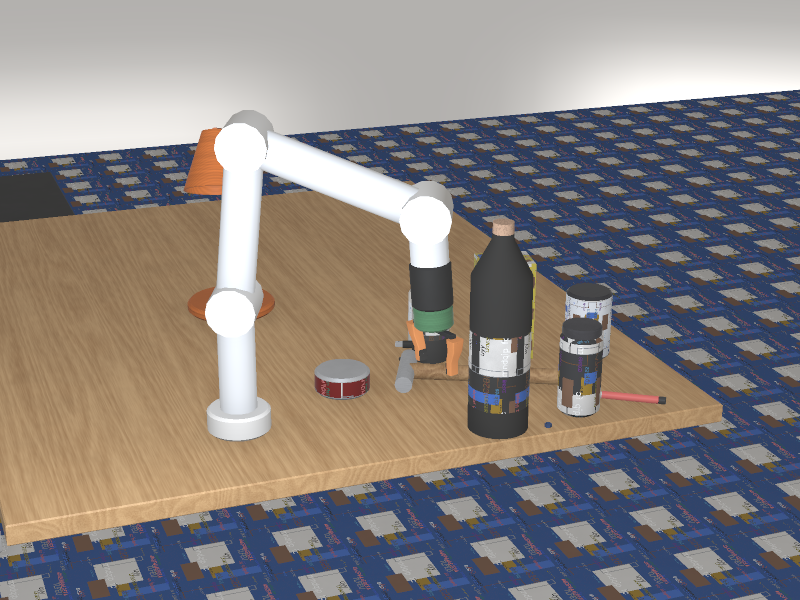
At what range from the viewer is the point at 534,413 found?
2153 mm

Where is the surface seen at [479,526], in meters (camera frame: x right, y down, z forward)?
(0.184, 0.525, 3.367)

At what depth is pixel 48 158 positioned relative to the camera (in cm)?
637.2

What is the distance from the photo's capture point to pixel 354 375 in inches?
86.39

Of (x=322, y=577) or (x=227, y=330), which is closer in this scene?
(x=227, y=330)

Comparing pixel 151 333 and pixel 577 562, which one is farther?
pixel 577 562

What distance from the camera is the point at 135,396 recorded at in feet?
7.232

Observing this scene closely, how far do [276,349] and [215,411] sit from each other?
32.1 centimetres

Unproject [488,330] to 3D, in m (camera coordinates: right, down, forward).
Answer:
(0.123, 0.042, 2.018)

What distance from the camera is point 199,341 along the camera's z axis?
241.0cm

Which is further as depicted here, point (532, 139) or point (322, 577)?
point (532, 139)

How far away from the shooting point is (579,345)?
6.871ft

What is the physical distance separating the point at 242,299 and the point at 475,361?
1.112 ft

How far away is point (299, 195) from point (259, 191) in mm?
1241

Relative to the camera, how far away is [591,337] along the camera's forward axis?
2.094m

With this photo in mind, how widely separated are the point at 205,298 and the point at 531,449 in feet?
2.409

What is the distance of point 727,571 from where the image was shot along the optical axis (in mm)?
3187
